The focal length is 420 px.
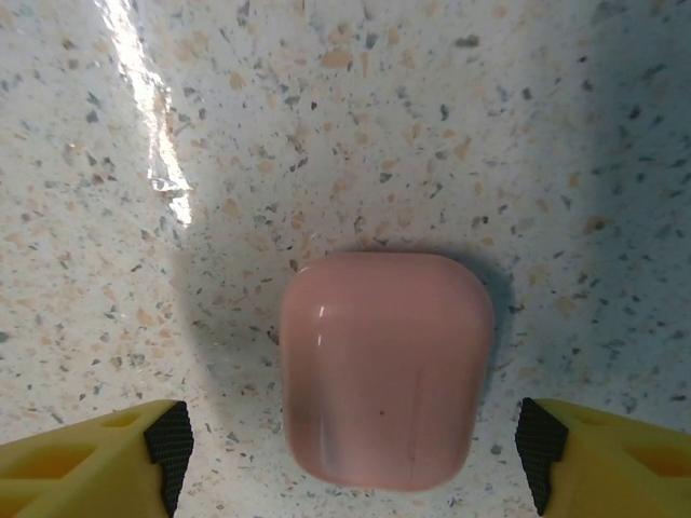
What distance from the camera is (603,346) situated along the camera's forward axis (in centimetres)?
10.3

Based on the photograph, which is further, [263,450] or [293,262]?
[263,450]

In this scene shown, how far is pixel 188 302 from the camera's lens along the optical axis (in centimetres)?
10.3

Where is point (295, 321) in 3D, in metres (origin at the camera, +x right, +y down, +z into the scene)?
(-0.010, 0.012, 0.086)

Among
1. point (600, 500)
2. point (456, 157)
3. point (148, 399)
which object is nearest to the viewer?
point (600, 500)

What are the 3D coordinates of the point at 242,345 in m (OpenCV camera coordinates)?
(-0.027, 0.021, 0.107)

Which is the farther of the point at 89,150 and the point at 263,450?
the point at 263,450

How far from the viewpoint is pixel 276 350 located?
0.107m

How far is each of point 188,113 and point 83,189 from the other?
30 mm

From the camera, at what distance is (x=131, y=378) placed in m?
0.113

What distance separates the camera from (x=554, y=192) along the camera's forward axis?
0.289 feet

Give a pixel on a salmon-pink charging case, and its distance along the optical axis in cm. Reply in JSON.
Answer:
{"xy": [382, 367], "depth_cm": 8.4}

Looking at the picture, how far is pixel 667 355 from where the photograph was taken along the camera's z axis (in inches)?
4.07

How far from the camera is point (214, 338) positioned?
0.107 m

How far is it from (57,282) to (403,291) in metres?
0.084

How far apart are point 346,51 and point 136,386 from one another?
0.327 feet

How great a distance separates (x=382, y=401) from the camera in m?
0.087
